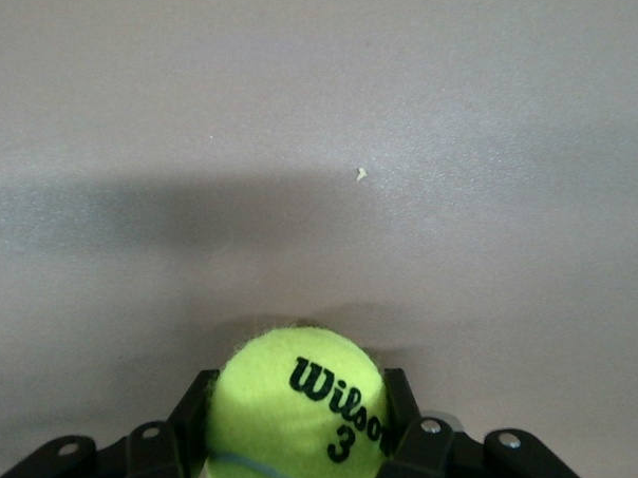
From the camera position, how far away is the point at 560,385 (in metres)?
0.175

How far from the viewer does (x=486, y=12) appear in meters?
0.158

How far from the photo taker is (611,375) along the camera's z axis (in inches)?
6.90

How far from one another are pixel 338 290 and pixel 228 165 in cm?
6.7

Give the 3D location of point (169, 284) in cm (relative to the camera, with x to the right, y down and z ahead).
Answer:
(-6.0, 1.8, 16.7)

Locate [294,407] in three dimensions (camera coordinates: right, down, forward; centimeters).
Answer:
(-0.7, 4.8, 11.5)

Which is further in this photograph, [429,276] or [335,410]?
[429,276]

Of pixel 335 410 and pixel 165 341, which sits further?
pixel 165 341

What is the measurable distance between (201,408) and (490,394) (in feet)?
0.398

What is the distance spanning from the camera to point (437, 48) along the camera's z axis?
0.159 m

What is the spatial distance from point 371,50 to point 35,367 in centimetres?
18.7

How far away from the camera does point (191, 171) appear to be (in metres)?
0.162

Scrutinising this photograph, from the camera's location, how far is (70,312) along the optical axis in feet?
0.548

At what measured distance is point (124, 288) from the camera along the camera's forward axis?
0.546ft

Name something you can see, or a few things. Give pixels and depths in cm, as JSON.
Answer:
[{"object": "tennis ball", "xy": [296, 412], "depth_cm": 11.5}]

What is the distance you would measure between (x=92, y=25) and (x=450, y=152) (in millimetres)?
146

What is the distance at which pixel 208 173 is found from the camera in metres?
0.162
